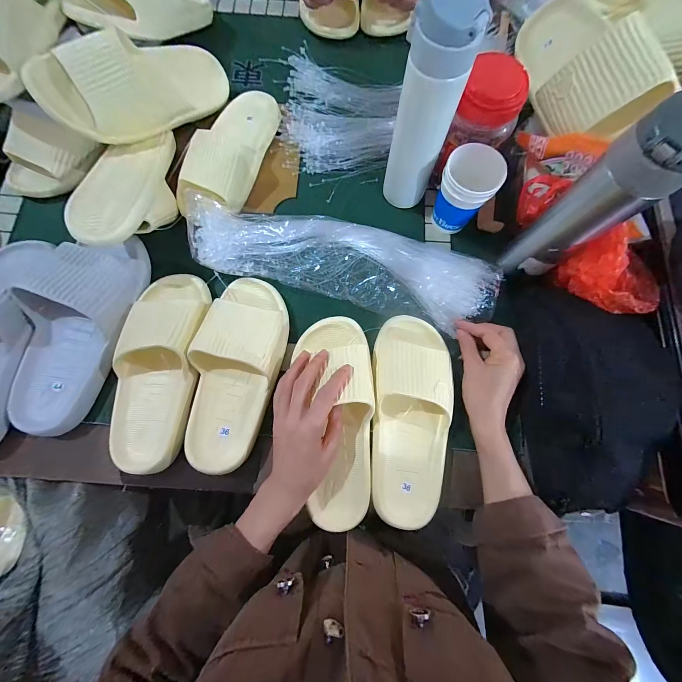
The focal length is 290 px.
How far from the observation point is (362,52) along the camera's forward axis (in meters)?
0.517

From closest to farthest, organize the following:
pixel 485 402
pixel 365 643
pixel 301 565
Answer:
pixel 365 643 → pixel 301 565 → pixel 485 402

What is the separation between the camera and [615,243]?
1.035ft

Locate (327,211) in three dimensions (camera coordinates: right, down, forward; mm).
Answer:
(-22, -204, 460)

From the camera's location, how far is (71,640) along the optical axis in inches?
13.45

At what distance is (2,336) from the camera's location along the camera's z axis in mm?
361

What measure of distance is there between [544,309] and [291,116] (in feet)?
1.574

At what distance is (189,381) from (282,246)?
0.219 metres

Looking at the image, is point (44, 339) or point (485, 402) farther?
point (44, 339)

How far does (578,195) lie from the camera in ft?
0.970

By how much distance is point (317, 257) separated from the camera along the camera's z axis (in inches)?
16.61

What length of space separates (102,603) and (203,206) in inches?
19.99

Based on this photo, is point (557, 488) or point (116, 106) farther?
point (116, 106)

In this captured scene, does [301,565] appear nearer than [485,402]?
Yes

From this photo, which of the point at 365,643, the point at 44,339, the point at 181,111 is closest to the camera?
the point at 365,643

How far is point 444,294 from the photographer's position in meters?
0.392

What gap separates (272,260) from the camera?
411 mm

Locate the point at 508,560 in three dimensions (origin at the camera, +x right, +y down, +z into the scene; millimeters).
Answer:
(176, 230, 308)

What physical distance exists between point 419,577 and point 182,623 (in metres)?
0.227

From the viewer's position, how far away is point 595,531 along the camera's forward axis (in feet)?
3.359

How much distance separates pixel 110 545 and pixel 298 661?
0.338m

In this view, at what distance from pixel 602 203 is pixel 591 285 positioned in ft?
0.280

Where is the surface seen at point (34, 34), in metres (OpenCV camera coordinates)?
(-0.408, -0.408, 0.391)
